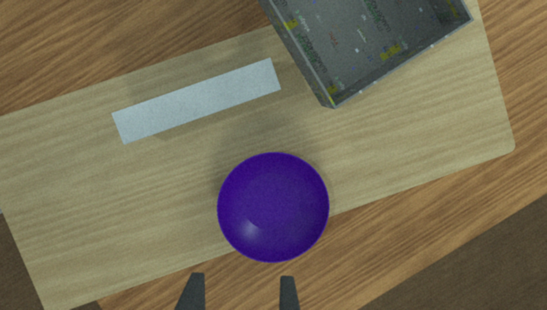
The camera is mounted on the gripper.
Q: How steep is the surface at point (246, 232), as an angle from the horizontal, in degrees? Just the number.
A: 38
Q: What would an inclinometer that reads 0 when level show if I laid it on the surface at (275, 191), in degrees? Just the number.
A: 0
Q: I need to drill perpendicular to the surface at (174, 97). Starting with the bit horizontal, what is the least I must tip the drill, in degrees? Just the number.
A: 90
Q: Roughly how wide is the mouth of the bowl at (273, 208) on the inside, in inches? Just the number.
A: 4.6
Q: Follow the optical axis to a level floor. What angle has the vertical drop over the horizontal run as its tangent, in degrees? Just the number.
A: 81
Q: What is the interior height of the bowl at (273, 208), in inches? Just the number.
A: 1.2
